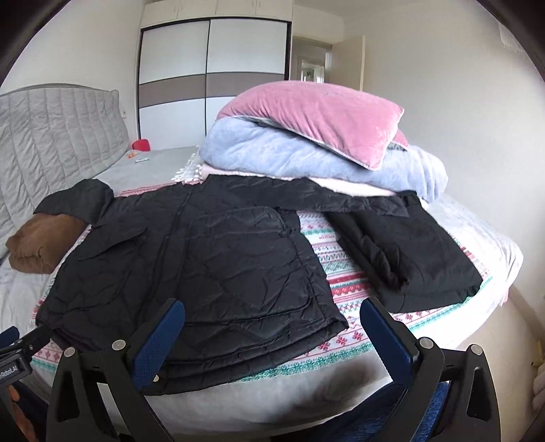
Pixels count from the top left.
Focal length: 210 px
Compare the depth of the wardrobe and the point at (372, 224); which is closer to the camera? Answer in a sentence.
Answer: It's the point at (372, 224).
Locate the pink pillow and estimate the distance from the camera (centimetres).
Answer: (317, 119), 57.5 cm
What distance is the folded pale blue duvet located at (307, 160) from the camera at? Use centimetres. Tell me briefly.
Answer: Close to 62.8 cm.
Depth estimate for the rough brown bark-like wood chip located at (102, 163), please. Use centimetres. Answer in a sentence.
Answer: No rough brown bark-like wood chip in view, so I can't say.
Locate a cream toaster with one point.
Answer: There isn't a cream toaster in this view.
